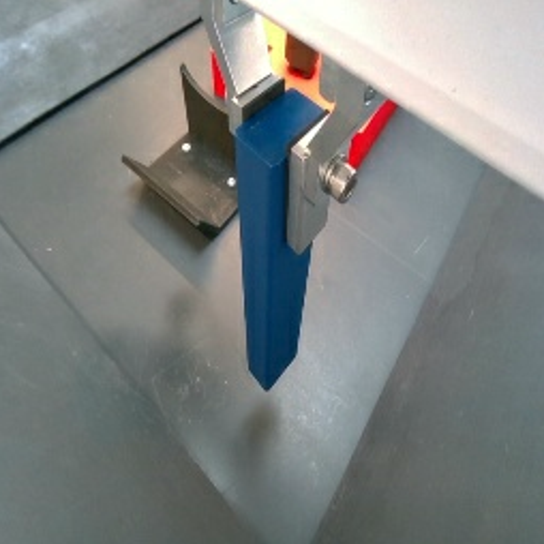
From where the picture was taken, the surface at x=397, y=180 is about 42 centimeters away.
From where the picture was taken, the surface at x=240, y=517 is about 25 centimeters away.
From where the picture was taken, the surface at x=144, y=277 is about 34 centimeters away.
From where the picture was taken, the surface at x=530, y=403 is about 20 centimeters away.
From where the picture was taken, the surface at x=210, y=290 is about 34 centimeters away.
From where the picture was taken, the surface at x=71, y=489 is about 19 centimeters away.
